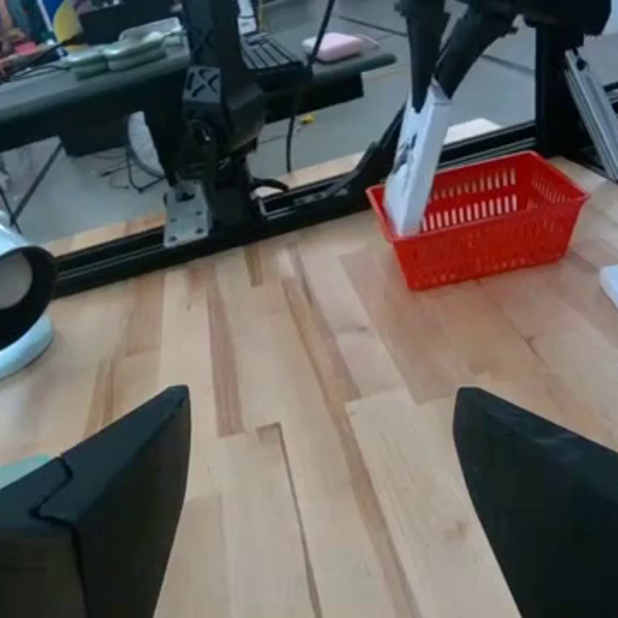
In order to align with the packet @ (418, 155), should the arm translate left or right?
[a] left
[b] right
[b] right
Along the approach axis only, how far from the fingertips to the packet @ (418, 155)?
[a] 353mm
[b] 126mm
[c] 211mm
[a] 353mm
